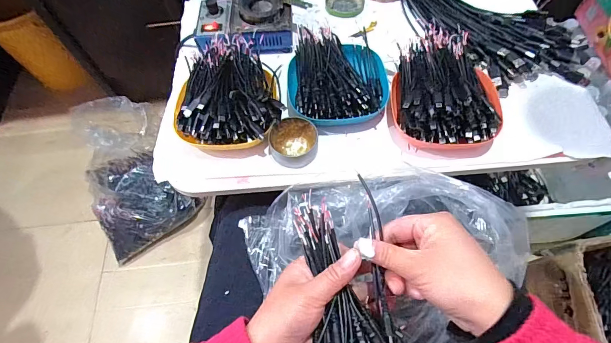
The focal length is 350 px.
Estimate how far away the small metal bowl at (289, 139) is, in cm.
46.4
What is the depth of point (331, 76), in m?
0.474
